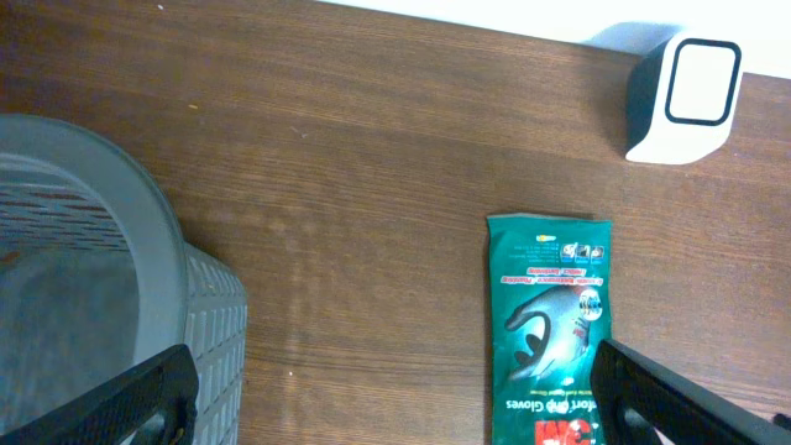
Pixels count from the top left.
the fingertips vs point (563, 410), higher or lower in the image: Higher.
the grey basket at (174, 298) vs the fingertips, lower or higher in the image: Higher.
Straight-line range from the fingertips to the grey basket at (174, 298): 9.6 cm.
